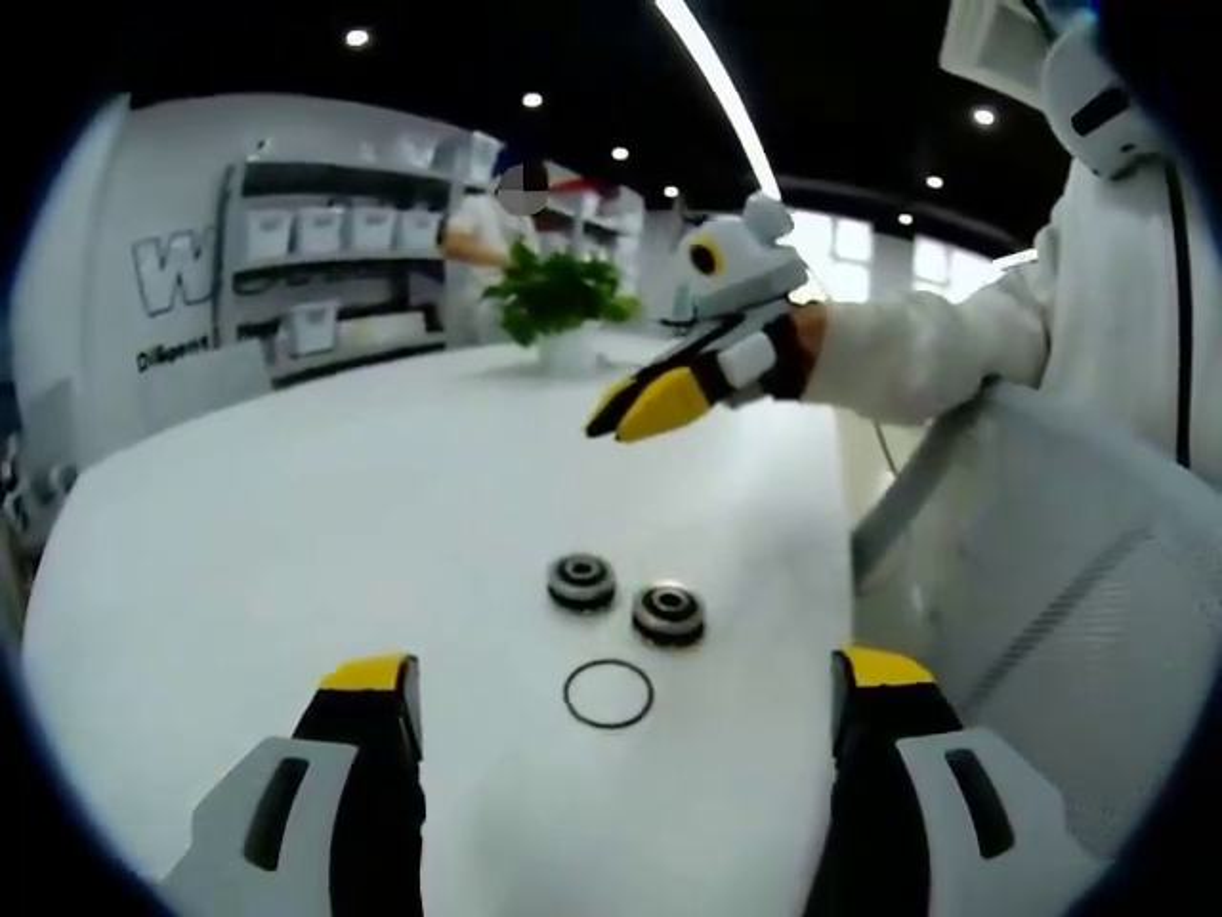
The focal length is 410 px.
estimated depth of the small metal wheel @ <579, 577>: 23.3cm
the small metal wheel @ <579, 577> aperture needed: 3.9cm
nearer to lens (the white garment @ <909, 342> / the plant @ <548, 295>): the white garment
